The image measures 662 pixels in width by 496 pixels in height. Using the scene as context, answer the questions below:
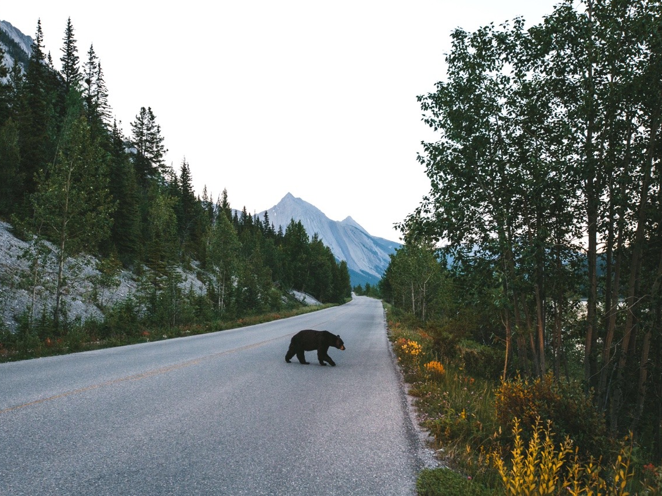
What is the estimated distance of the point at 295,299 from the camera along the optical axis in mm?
67353

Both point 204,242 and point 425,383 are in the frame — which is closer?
point 425,383

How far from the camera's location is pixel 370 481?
383 centimetres

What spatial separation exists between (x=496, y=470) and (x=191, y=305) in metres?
23.7

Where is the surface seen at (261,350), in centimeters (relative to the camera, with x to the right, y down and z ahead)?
(-251, 369, 1314)

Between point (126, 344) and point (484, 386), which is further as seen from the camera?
point (126, 344)

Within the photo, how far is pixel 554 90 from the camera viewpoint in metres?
8.83

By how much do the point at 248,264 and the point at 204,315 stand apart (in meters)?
14.1

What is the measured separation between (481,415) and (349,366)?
5329 millimetres

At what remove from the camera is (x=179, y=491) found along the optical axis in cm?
335

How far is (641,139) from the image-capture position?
25.7 feet

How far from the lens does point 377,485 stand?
376 centimetres

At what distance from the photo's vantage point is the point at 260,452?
434cm

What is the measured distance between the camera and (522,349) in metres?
10.8

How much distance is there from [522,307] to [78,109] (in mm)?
46497

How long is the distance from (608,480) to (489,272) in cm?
509

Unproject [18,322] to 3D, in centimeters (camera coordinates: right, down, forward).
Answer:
(-1392, 331, 1586)

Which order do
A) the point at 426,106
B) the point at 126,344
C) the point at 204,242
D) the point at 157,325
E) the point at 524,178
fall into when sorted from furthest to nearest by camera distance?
1. the point at 204,242
2. the point at 157,325
3. the point at 126,344
4. the point at 426,106
5. the point at 524,178

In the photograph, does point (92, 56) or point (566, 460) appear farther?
point (92, 56)

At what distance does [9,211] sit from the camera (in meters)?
27.5

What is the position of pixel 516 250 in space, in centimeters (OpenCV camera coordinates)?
(391, 5, 796)

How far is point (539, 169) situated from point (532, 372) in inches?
309

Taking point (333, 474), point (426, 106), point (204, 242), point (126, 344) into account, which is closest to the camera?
point (333, 474)
